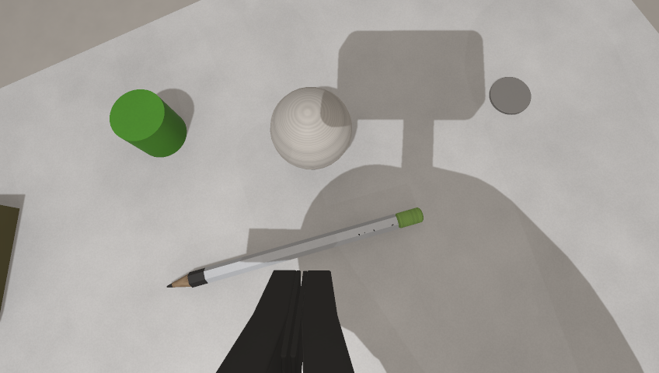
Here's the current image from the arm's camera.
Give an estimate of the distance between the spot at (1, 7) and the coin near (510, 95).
138.3 centimetres
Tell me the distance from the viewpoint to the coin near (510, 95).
19.8 centimetres
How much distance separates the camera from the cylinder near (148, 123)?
17.5 centimetres
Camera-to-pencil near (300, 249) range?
17.8 centimetres
